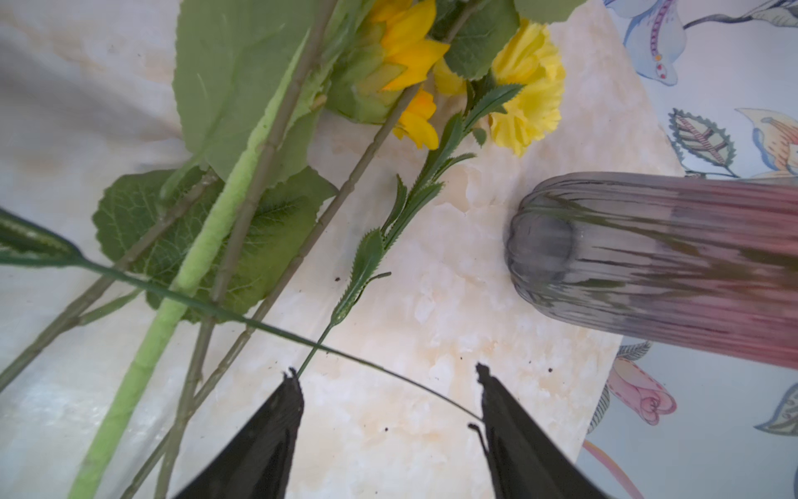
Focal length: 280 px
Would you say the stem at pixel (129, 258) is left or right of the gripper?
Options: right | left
left
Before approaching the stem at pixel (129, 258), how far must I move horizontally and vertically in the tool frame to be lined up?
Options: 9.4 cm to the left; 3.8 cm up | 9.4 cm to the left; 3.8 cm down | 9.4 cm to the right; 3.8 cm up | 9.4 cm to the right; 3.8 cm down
9.4 cm to the left; 3.8 cm up
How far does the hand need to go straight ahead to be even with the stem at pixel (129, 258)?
2.3 cm
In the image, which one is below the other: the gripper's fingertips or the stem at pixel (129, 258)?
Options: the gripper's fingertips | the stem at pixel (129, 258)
the gripper's fingertips
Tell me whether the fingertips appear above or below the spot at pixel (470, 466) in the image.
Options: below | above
above
